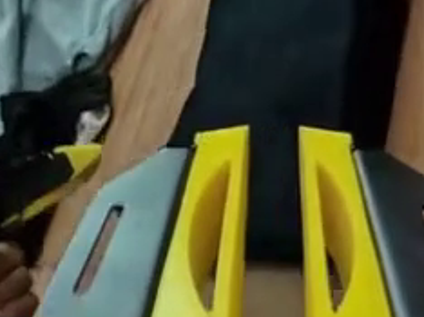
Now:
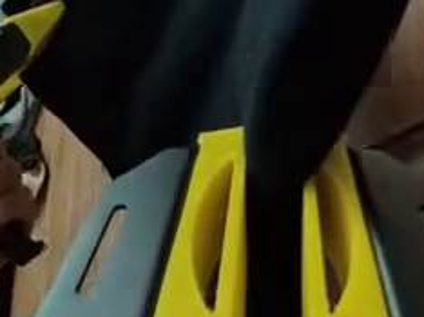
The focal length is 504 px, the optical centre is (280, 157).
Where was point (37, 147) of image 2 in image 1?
[106, 87]
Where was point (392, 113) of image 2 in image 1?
out of view
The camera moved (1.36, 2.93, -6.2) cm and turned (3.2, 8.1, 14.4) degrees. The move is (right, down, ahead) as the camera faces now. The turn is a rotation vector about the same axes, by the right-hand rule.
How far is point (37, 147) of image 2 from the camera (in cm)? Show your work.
Match in image 1: (106, 87)
Lens distortion: too large to triangulate
Depth ≈ 70.2 cm
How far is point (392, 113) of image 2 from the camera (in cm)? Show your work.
Match in image 1: out of view, so can't triangulate
Depth ≈ 25.1 cm
